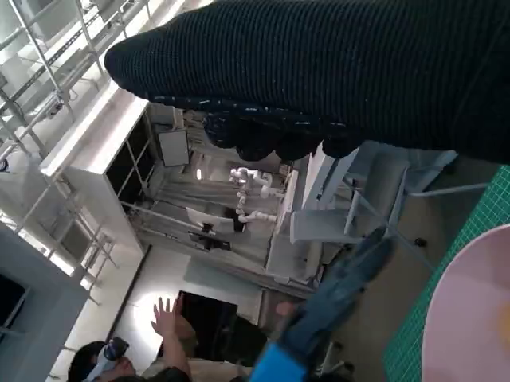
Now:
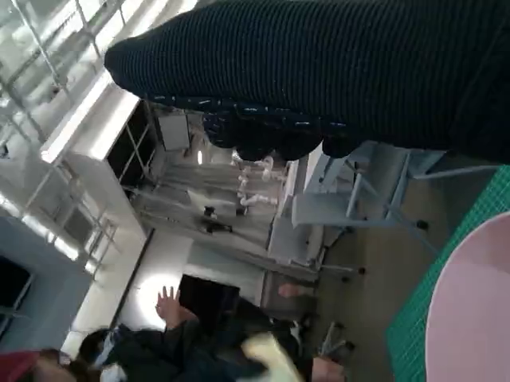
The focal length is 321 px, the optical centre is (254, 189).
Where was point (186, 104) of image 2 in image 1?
on the gripper
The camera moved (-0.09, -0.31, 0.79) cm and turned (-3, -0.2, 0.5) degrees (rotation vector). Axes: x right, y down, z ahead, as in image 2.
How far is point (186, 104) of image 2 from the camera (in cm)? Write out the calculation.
Same point in image 1: it moves with the camera, so can't triangulate
Depth: about 8.5 cm
